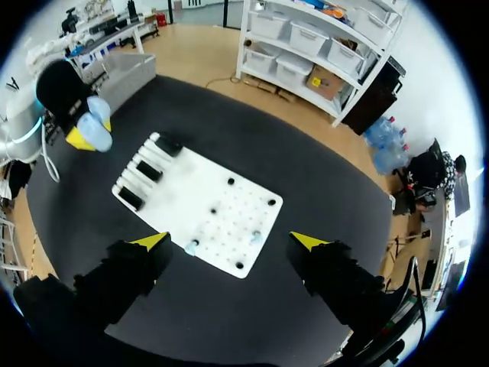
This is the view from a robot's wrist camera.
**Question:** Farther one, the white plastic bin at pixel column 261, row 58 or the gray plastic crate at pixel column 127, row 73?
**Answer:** the white plastic bin

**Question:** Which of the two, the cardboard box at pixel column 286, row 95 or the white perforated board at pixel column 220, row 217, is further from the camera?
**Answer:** the cardboard box

